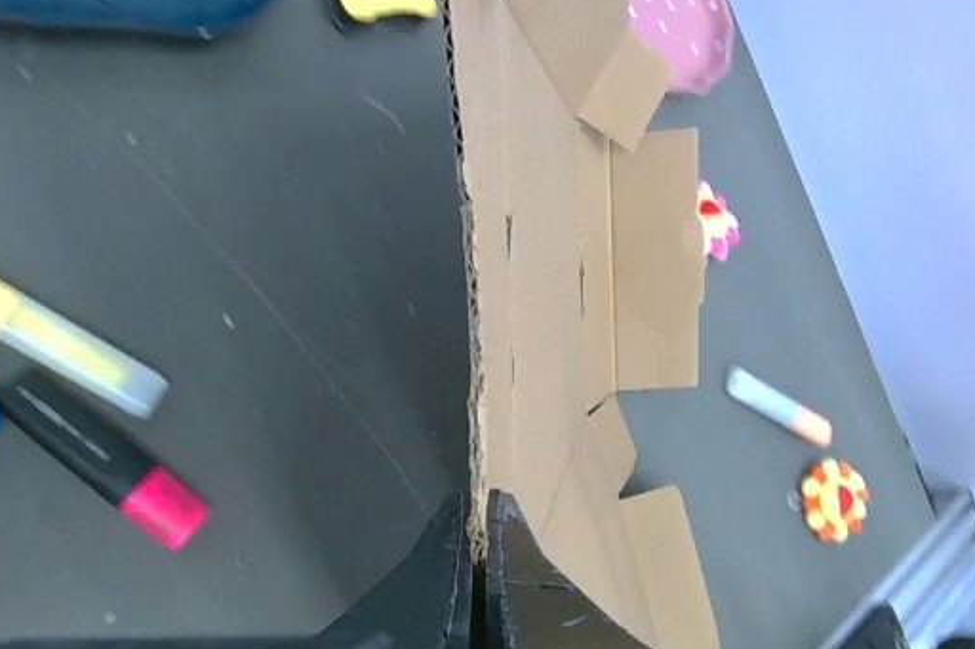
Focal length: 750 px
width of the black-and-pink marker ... 3 cm
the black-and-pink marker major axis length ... 10 cm
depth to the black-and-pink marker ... 34 cm
